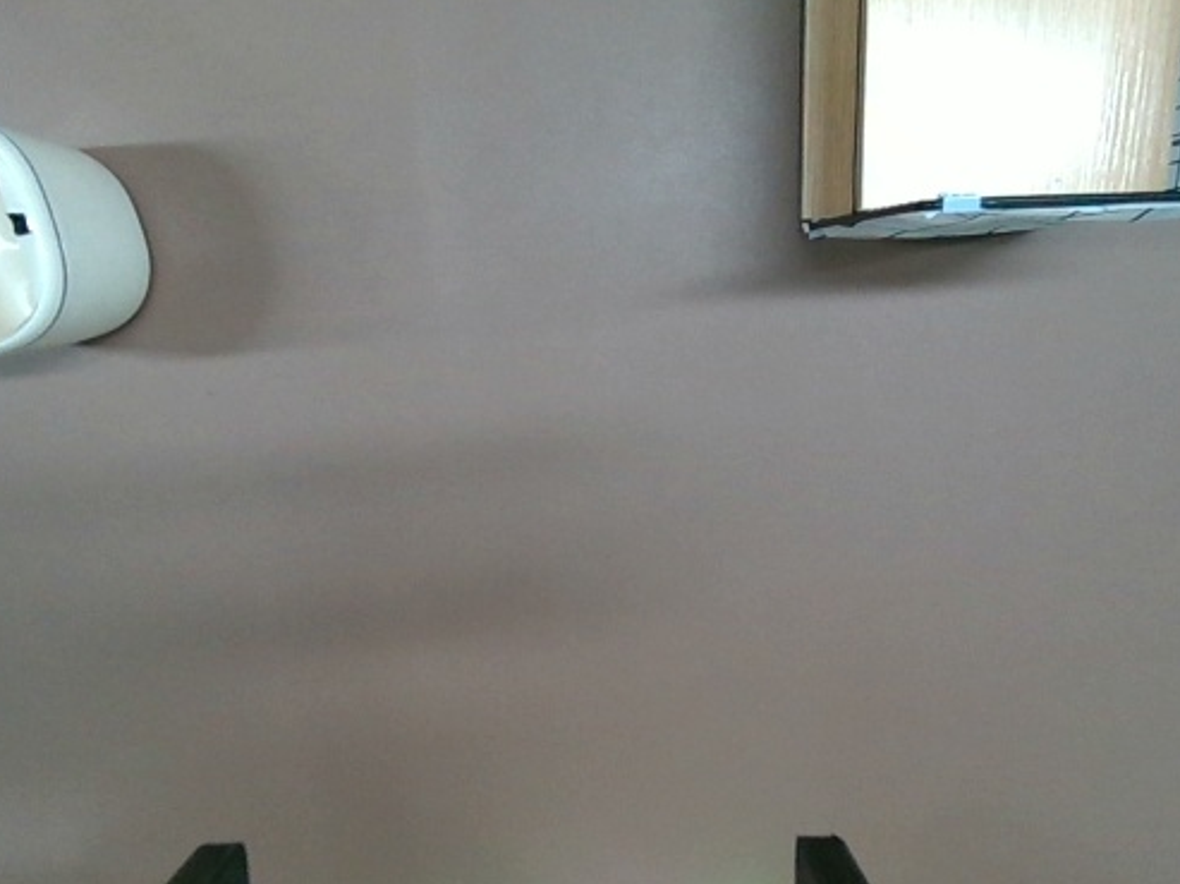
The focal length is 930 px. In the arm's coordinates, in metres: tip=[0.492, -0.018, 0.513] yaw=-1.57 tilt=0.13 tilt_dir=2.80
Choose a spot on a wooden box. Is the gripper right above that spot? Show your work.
Wooden box: pixel (1025, 75)
Going straight down, the gripper lands at: (610, 404)
Offset right in the image ≈ 0.207 m
Offset up in the image ≈ 0.181 m
Image right, in the arm's axes = (cos(yaw), sin(yaw)) = (cos(-1.57), sin(-1.57)) = (0.001, -1.000)
Image up, in the arm's axes = (-sin(yaw), cos(yaw)) = (1.000, 0.001)
Move = offset right · image right + offset up · image up = 0.207 · (0.001, -1.000) + 0.181 · (1.000, 0.001) = (0.181, -0.207) m
Goal = tip + move = (0.492, -0.018) + (0.181, -0.207) = (0.673, -0.225) m
Distance to move = √(0.181² + (-0.207)²) = 0.275 m
Lined up (within 0.02 m)? 0.275 ≥ 0.02, so no
